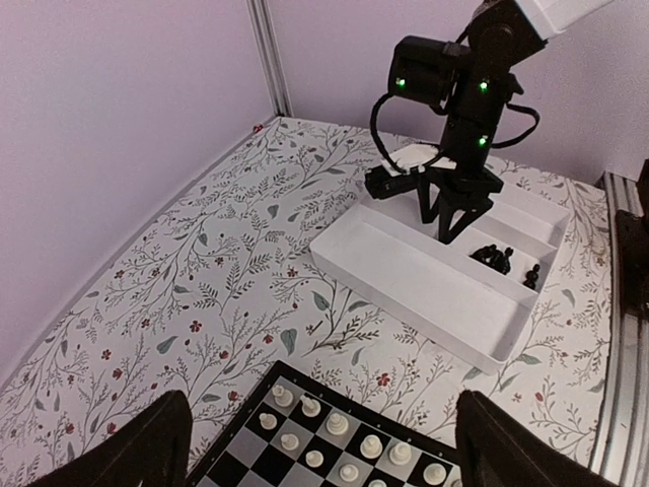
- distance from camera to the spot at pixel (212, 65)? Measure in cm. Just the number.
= 61
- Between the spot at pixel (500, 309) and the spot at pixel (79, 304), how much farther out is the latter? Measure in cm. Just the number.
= 10
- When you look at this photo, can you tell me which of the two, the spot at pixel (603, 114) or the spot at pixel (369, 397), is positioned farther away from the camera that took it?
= spot at pixel (603, 114)
